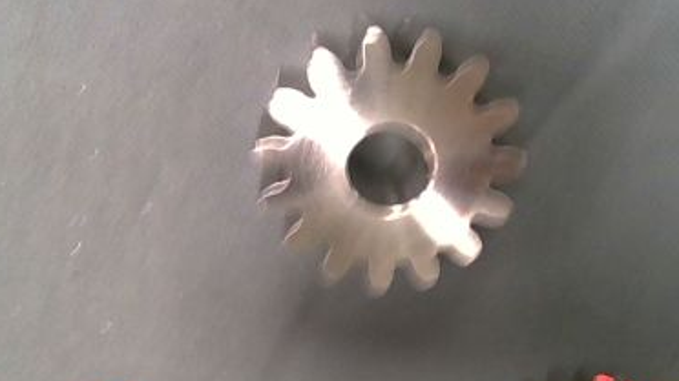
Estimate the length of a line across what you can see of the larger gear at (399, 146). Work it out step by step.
Physical size ≈ 5.5 cm
Edges: (308, 247), (483, 56)
Apparent size = √((483 - 308)² + (247 - 56)²) = 259 px
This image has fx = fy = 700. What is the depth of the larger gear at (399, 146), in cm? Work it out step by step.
Distance from the camera = focal length × physical size / apparent size = 700 × 5.5 / 259 = 14.9 cm
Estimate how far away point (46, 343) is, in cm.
16.3
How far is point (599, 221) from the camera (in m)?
0.161
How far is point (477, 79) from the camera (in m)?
0.145
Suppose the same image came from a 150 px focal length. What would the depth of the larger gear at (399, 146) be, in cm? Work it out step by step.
Distance from the camera = focal length × physical size / apparent size = 150 × 5.5 / 259 = 3.2 cm
